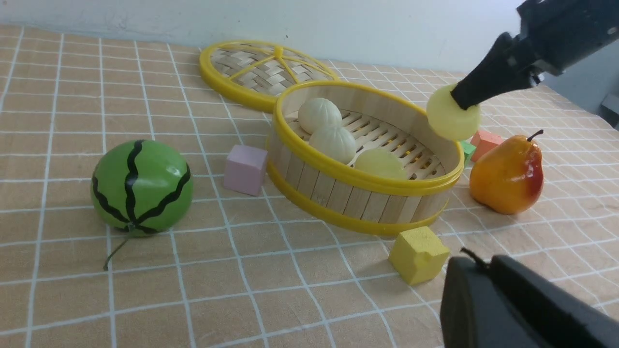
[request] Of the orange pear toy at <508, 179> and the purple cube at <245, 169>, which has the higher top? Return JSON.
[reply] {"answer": "orange pear toy"}
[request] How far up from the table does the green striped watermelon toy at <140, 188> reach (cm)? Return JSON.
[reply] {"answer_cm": 7}
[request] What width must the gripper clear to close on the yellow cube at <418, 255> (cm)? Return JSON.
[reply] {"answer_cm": 5}
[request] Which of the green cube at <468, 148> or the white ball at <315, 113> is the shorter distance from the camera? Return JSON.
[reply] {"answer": "white ball"}
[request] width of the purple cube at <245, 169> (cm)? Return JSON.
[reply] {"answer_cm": 4}
